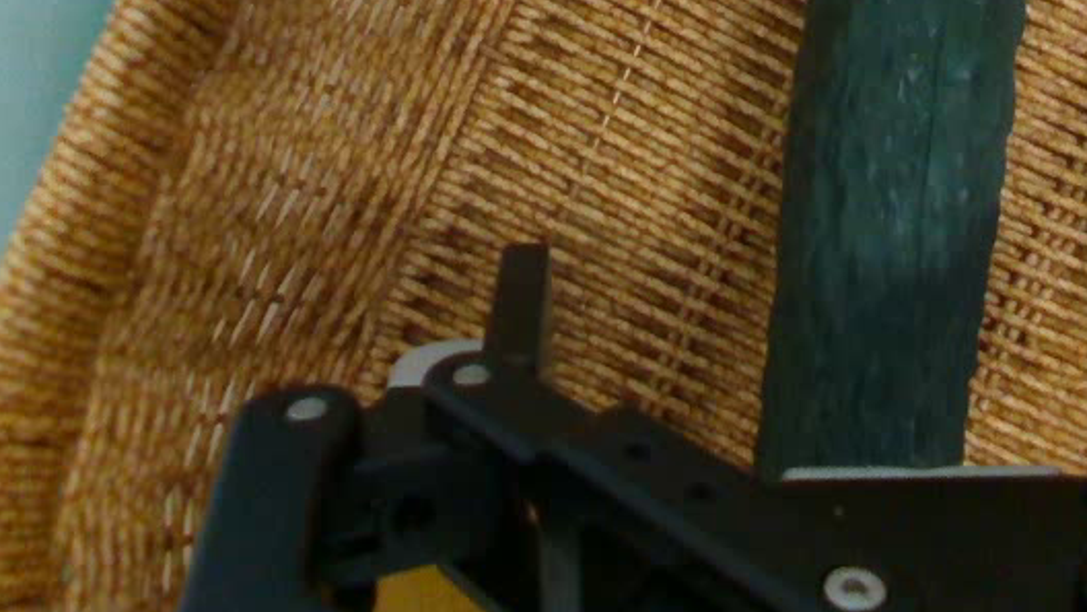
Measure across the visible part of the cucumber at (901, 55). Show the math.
Real size ~ 3.6 cm
Edges: (804, 40), (1011, 73)
Size in the image = sqrt((1011 - 804)**2 + (73 - 40)**2) = 210 px
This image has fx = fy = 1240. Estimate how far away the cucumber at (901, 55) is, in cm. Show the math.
Depth = focal length * real size / size in the image = 1240 * 3.6 / 210 = 21.3 cm
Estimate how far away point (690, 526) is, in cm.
10.3
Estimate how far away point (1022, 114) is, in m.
0.252
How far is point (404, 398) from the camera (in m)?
0.142
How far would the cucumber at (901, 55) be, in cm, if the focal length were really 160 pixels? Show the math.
Depth = focal length * real size / size in the image = 160 * 3.6 / 210 = 2.7 cm
